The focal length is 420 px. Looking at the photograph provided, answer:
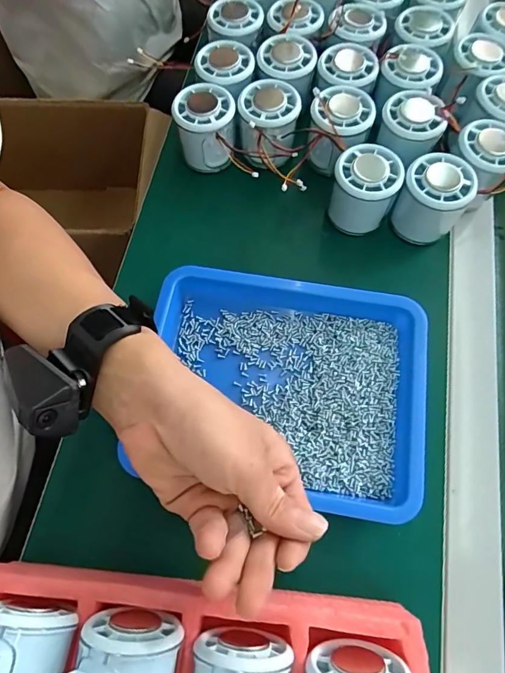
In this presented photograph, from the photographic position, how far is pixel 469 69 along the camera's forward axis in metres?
0.393

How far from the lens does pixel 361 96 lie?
1.254 ft

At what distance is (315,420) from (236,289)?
4.99 inches

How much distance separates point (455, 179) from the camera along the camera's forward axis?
1.161 feet

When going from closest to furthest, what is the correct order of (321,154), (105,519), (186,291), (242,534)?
(242,534)
(105,519)
(186,291)
(321,154)

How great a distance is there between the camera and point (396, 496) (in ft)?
0.995

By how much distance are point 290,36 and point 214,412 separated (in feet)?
1.265

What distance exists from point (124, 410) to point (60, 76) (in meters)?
0.663

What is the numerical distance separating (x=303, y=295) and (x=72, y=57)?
21.90 inches

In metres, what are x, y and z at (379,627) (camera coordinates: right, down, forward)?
(0.075, 0.171, 0.244)

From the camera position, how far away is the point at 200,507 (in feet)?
0.797

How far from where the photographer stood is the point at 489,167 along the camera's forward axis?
0.357 metres

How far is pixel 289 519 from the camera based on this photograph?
23.1cm

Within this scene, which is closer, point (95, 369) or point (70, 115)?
point (95, 369)

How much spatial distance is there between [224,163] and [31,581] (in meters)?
0.377

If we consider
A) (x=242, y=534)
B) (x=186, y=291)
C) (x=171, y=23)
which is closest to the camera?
(x=242, y=534)

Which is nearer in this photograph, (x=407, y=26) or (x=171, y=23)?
(x=407, y=26)

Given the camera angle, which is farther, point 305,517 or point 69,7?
point 69,7

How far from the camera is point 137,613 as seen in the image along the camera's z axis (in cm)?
25.4

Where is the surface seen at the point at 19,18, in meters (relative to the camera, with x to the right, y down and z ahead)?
(-0.335, -0.456, 0.605)

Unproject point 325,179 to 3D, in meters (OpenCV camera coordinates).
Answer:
(0.073, -0.157, 0.423)

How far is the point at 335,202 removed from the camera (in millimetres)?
372

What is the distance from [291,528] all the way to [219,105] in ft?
1.169
